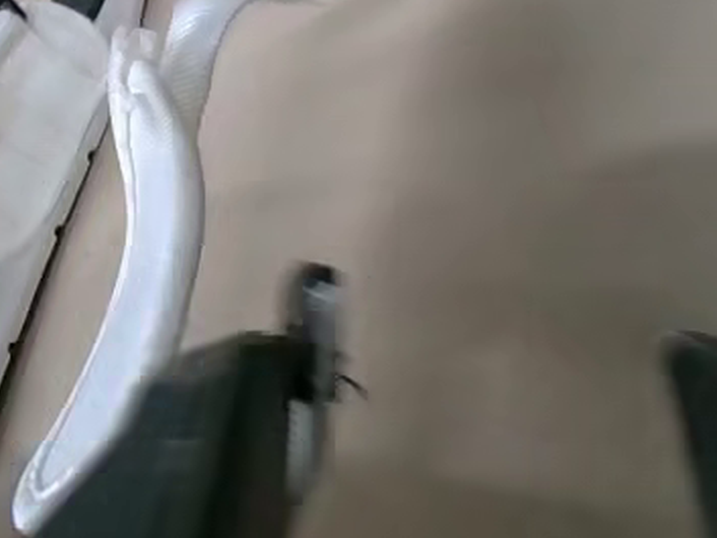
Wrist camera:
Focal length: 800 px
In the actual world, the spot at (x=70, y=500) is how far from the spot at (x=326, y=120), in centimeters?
Around 14.3 centimeters
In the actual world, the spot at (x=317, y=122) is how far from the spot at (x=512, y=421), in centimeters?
Around 10.7 centimeters
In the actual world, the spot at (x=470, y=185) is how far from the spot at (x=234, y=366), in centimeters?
Around 7.9 centimeters
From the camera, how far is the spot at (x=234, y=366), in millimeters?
Around 83 millimeters
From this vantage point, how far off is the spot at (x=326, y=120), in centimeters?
Around 19.8 centimeters
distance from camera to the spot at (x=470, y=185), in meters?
Around 0.150 meters
